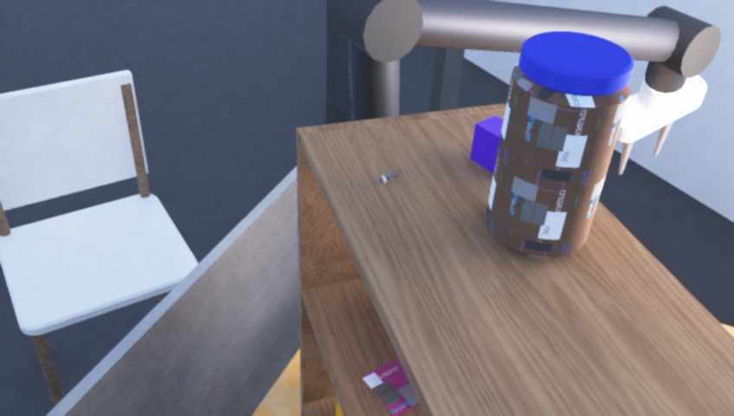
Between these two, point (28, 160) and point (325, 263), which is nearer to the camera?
point (325, 263)

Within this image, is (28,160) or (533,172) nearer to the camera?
(533,172)

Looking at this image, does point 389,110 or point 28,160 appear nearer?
point 389,110

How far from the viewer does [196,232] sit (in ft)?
8.642

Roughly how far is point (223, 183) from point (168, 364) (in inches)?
73.72

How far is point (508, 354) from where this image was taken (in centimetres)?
42.7

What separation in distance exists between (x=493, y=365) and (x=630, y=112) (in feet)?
2.200

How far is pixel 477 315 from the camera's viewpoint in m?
0.454

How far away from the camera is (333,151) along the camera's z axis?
0.609 meters

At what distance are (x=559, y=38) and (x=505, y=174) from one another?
0.319 feet

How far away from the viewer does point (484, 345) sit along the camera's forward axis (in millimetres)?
433

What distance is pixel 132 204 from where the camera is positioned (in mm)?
1995

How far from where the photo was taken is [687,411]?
0.399m

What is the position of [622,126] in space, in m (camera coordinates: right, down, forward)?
(0.357, -0.113, 0.965)

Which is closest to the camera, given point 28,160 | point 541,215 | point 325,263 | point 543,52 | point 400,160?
point 543,52

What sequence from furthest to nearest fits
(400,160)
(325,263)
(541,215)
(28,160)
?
(28,160) > (325,263) > (400,160) > (541,215)

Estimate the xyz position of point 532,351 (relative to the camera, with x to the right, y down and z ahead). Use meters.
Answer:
(0.103, 0.089, 0.431)

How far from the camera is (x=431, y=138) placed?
63.6cm

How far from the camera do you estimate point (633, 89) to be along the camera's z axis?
3096mm

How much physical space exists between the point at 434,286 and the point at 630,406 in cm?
14.3

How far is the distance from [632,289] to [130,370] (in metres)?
0.756

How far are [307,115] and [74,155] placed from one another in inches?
65.47

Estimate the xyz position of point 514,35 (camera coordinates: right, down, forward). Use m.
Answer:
(0.159, -0.185, 0.743)
